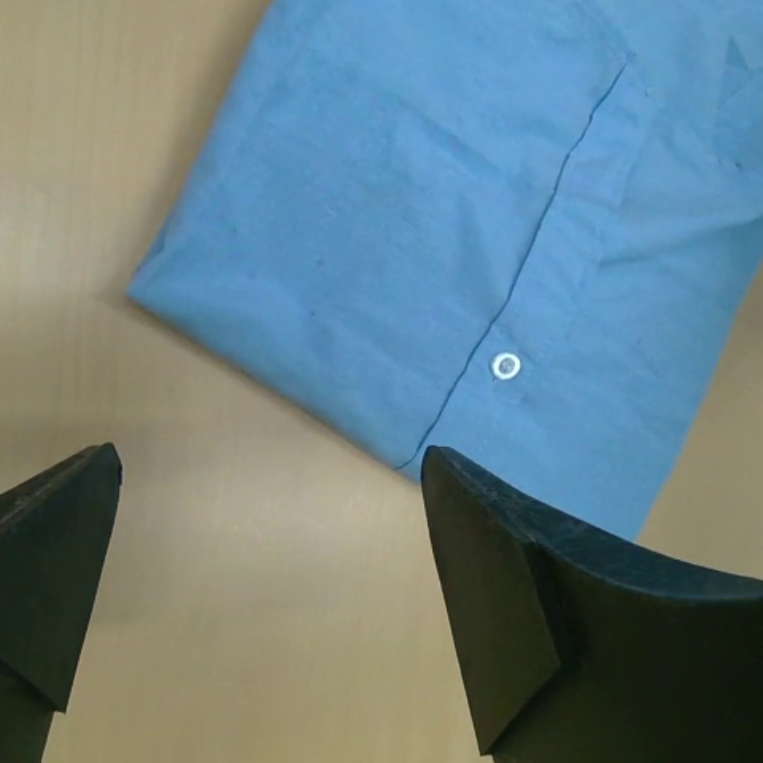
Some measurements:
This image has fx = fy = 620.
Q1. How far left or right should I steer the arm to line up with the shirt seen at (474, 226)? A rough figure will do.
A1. Should be 0.08 metres right.

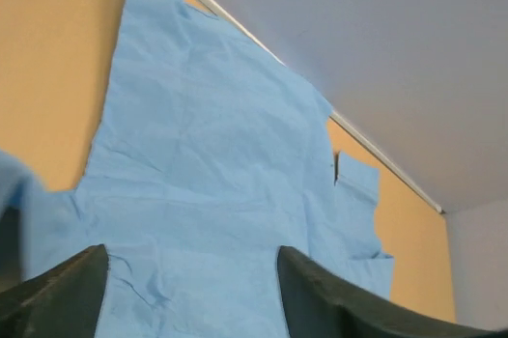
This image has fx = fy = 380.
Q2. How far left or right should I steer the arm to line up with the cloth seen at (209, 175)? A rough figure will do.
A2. Should be 0.01 metres right.

